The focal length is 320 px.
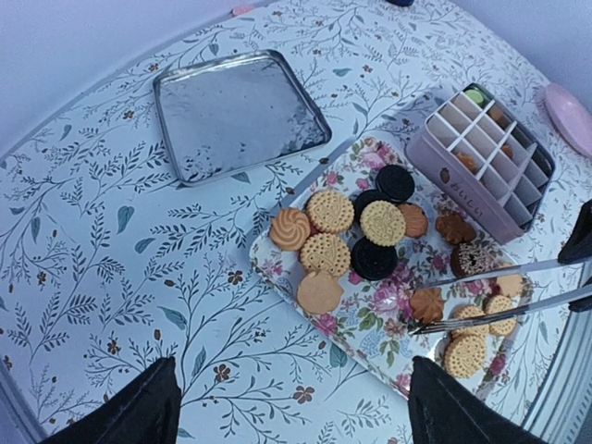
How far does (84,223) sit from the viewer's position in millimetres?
287

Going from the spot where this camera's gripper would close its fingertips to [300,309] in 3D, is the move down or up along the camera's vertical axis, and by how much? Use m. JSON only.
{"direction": "down", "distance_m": 0.028}

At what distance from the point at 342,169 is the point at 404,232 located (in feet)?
0.32

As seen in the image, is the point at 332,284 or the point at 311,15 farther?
the point at 311,15

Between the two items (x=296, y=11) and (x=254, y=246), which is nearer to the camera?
(x=254, y=246)

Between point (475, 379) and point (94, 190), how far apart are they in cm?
46.7

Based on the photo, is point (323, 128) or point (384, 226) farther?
point (323, 128)

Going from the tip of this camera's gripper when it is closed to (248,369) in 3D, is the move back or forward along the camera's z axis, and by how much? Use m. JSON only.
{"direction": "forward", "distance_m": 0.164}

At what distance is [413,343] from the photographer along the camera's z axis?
281 mm

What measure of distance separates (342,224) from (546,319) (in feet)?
1.03

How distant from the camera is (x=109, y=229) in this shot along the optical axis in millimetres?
289

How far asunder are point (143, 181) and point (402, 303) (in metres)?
0.30

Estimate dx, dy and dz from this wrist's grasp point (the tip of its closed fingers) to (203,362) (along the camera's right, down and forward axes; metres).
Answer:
(-0.080, 0.077, 0.161)

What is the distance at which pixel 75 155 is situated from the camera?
317 millimetres

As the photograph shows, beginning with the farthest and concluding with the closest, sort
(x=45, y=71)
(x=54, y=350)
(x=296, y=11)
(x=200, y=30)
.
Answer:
(x=296, y=11), (x=200, y=30), (x=45, y=71), (x=54, y=350)

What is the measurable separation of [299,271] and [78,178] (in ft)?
0.90

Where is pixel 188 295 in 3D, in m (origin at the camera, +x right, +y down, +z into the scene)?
(-0.098, 0.072, 0.276)

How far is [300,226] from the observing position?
29.5 cm

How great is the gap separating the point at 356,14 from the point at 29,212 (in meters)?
0.61

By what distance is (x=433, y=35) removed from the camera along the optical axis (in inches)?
20.43

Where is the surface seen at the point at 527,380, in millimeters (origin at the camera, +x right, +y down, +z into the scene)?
(286, 199, 276)

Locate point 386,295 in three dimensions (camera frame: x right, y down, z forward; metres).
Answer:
(0.092, 0.077, 0.296)

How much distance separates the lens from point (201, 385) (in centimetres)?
24.6

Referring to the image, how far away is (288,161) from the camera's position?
1.141 feet

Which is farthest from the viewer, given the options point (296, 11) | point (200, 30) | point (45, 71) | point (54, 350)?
point (296, 11)

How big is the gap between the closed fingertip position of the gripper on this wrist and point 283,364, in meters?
0.19

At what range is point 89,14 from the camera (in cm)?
29.0
